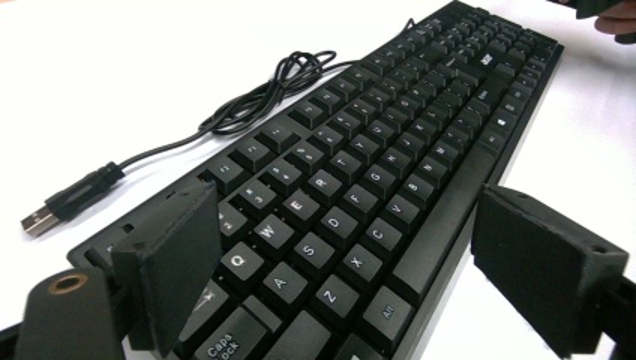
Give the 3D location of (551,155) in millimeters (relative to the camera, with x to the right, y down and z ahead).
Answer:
(173, -18, 237)

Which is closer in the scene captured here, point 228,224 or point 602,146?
point 228,224

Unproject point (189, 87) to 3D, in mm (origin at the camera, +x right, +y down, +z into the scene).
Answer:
(-92, -66, 235)

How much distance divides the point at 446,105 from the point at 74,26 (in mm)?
305

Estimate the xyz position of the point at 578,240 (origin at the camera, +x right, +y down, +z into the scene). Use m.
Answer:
(0.052, 0.012, 0.064)

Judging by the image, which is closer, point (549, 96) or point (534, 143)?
point (534, 143)

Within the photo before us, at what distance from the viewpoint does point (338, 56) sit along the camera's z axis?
0.957ft

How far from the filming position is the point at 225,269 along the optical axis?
13.0 centimetres

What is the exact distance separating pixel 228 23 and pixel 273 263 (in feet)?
0.840

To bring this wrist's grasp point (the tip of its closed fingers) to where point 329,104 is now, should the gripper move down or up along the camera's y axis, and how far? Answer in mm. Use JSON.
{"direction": "up", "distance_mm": 54}

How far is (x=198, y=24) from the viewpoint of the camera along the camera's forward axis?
296 mm

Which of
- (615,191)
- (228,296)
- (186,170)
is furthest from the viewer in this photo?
(615,191)

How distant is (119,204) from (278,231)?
0.087 metres

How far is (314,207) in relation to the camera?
0.155 m

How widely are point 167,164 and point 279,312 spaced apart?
112 mm

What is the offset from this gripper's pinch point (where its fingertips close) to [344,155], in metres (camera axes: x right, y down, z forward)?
(0.005, -0.020, 0.066)

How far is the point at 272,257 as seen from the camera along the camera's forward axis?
138 mm

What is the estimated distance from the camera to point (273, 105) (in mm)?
221

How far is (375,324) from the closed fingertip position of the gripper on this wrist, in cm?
5.2

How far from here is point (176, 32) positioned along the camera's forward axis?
283 millimetres

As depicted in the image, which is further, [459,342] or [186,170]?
[186,170]

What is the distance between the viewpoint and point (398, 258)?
149mm

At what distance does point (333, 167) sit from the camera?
173mm

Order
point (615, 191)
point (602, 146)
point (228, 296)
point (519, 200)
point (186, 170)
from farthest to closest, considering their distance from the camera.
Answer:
point (602, 146), point (615, 191), point (186, 170), point (228, 296), point (519, 200)

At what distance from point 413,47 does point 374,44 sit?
0.052 metres

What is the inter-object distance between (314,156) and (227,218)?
0.187 feet

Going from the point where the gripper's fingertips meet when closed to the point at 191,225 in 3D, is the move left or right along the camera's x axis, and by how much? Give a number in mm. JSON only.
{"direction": "left", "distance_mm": 40}
